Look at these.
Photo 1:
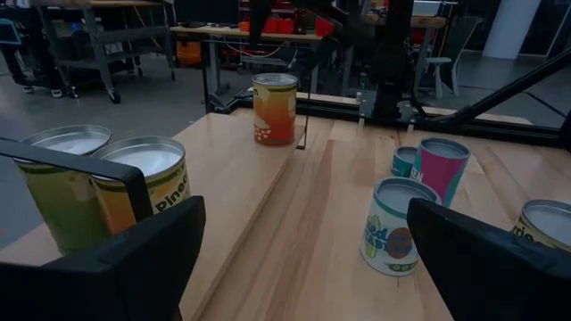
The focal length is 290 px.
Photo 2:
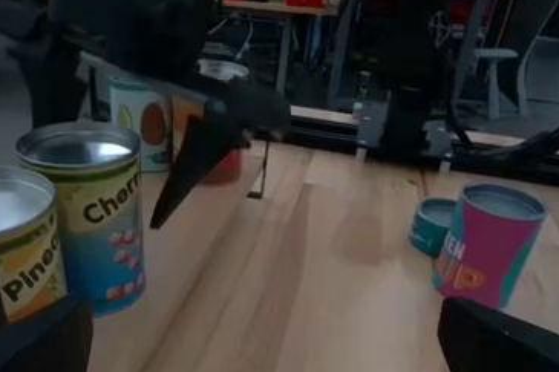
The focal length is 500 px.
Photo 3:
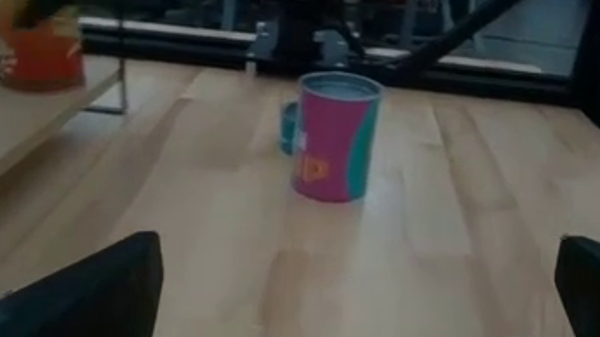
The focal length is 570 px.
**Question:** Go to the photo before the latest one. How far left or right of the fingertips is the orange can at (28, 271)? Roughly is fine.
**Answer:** 98 mm left

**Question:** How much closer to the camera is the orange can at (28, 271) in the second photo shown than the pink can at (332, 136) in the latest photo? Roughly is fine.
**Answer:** 195 mm

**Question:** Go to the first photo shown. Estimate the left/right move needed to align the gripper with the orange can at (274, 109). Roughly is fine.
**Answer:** 31 mm left

